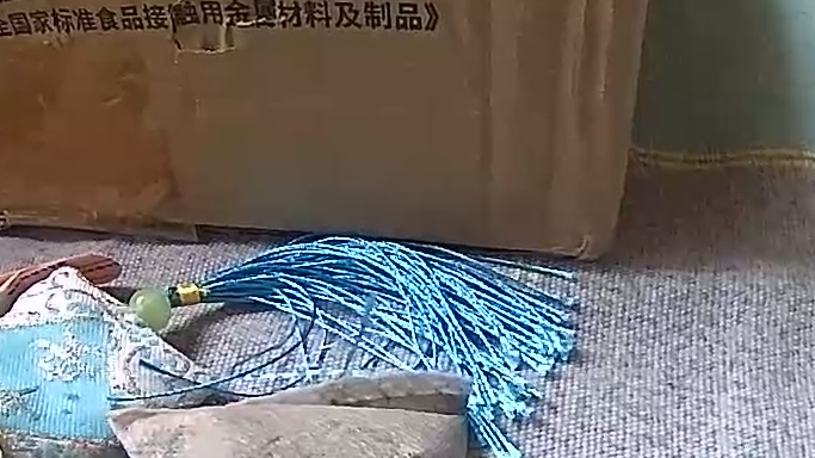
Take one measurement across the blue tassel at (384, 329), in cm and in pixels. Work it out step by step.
Physical span ~ 7.9 cm
Endpoints: (204, 280), (550, 374)
Span in the image = sqrt((550 - 204)**2 + (374 - 280)**2) = 359 px
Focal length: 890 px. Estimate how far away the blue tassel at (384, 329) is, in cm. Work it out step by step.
Depth = focal length * physical span / span in the image = 890 * 7.9 / 359 = 19.6 cm
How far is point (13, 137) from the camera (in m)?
0.18
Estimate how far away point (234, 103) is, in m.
0.17
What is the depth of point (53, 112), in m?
0.18
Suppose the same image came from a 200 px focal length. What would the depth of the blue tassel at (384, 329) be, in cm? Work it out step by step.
Depth = focal length * physical span / span in the image = 200 * 7.9 / 359 = 4.4 cm
